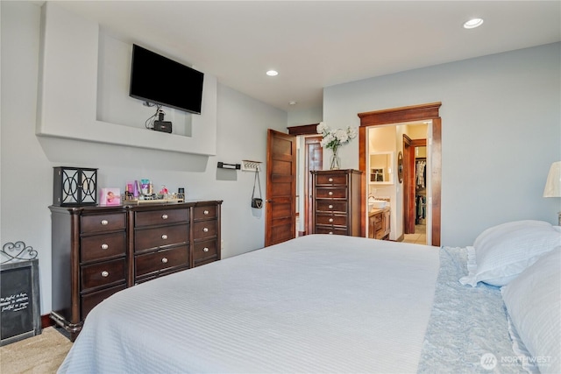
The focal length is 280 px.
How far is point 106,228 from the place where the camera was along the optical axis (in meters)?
2.33

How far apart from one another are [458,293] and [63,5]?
3.36 m

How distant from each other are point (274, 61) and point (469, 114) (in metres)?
2.34

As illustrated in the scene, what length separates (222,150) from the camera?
418 cm

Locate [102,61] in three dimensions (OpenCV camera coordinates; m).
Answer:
(-1.75, -1.23, 2.73)

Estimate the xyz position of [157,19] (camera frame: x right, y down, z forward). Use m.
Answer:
(-1.09, -1.48, 2.47)

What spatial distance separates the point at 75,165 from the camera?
253 cm

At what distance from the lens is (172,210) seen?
9.36 feet

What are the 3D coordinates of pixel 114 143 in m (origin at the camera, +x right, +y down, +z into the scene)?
(-1.60, -0.42, 2.68)

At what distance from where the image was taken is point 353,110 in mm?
3943

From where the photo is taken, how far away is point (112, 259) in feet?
7.77

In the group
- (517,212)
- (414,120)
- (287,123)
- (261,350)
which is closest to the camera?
(261,350)

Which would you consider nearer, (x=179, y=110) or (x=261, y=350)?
(x=261, y=350)

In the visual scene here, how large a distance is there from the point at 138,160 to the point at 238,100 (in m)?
1.99

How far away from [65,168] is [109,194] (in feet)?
1.38

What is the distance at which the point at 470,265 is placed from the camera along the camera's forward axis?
152 centimetres

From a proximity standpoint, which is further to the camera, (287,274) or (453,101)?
(453,101)

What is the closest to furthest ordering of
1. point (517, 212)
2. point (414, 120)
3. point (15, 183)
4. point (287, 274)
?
point (287, 274)
point (15, 183)
point (517, 212)
point (414, 120)

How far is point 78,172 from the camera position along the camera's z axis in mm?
2348

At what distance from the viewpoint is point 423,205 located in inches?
312

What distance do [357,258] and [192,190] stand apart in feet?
8.42

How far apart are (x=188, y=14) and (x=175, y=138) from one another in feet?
4.38

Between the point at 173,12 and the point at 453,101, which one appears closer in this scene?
the point at 173,12
